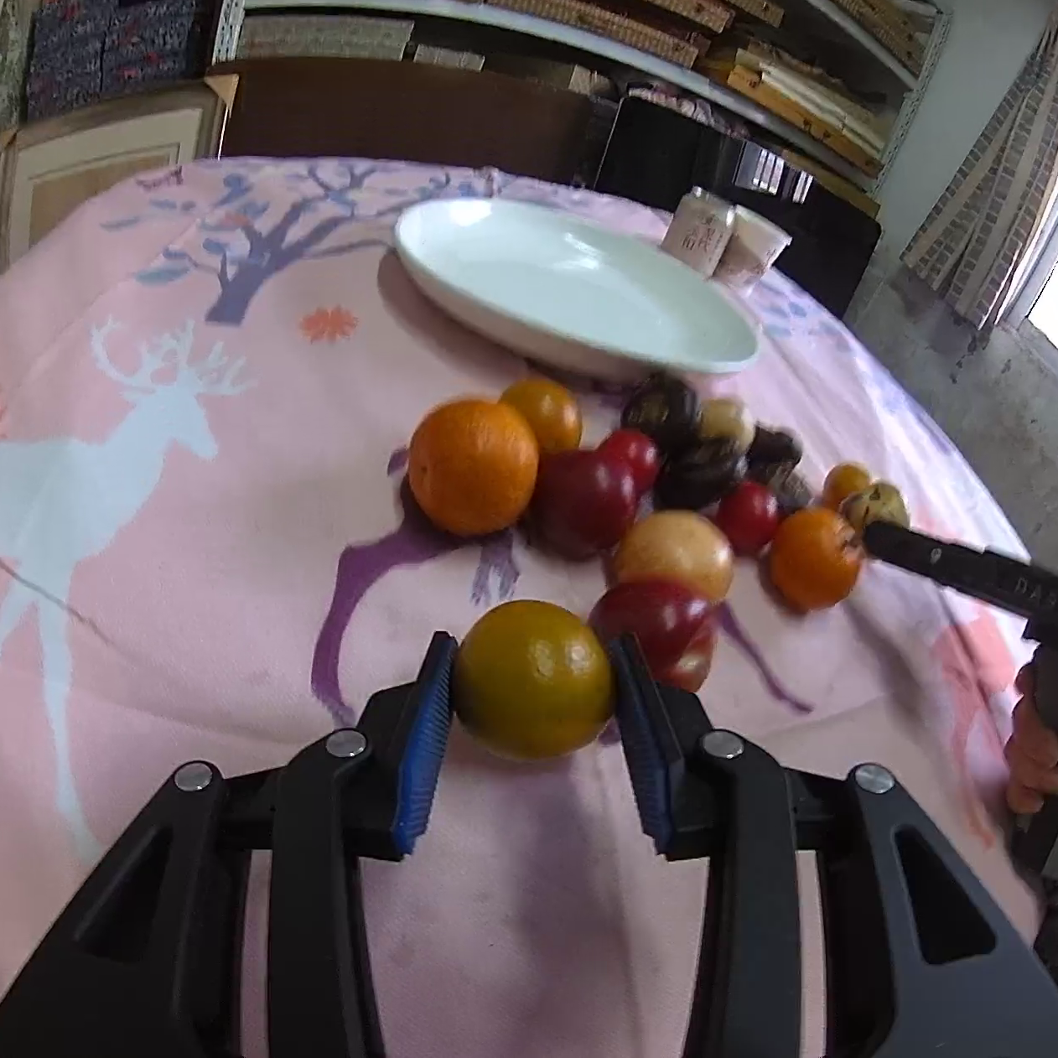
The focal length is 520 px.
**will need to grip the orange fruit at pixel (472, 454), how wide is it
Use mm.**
The orange fruit at pixel (472, 454) is roughly 43 mm across.

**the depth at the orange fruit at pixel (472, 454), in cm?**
Looking through the camera, the orange fruit at pixel (472, 454) is about 16.0 cm away.

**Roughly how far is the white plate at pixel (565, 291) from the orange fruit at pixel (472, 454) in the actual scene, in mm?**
The white plate at pixel (565, 291) and the orange fruit at pixel (472, 454) are 234 mm apart.

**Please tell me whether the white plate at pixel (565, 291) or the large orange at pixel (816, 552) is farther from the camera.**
Between the white plate at pixel (565, 291) and the large orange at pixel (816, 552), the more distant from the lens is the white plate.

